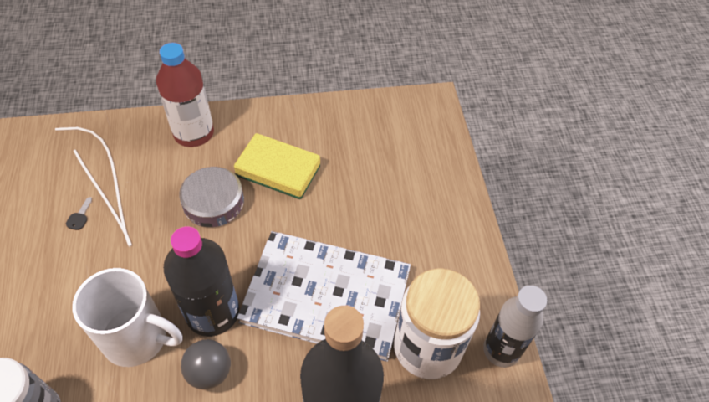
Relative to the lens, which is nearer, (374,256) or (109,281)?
(109,281)

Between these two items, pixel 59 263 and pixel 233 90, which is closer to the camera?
pixel 59 263

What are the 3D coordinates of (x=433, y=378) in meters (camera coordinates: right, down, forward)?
(0.095, 0.213, 0.756)

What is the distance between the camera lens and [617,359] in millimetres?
1418

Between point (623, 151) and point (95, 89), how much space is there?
59.69 inches

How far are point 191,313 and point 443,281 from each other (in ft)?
0.957

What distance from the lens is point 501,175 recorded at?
170.2cm

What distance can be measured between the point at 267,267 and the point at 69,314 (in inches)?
9.95

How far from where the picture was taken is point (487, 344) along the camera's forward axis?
76.8 centimetres

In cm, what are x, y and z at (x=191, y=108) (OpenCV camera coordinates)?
(-22.9, -13.0, 88.9)

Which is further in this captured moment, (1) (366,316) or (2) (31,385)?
(1) (366,316)

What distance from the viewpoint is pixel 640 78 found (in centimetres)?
192.7

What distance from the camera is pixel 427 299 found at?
675mm

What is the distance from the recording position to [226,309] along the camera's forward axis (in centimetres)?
75.0

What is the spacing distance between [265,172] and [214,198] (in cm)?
8.4

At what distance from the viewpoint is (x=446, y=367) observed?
2.395 ft

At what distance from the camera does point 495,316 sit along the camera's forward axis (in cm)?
81.1
